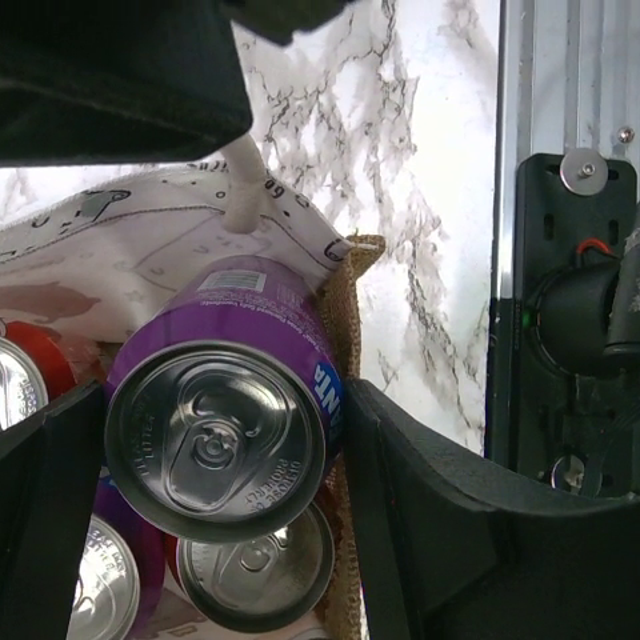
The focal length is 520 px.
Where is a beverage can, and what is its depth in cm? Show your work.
Location: (219, 428)
Opposite edges: (115, 391), (340, 406)
Size in the image = √((340 − 115)² + (406 − 391)²) = 225 px
True size ≈ 5.5 cm
Depth = focal length × true size ÷ size in the image = 520 × 5.5 ÷ 225 = 12.7 cm
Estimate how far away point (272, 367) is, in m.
0.12
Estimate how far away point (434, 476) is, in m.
0.08
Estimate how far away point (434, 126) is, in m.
0.31
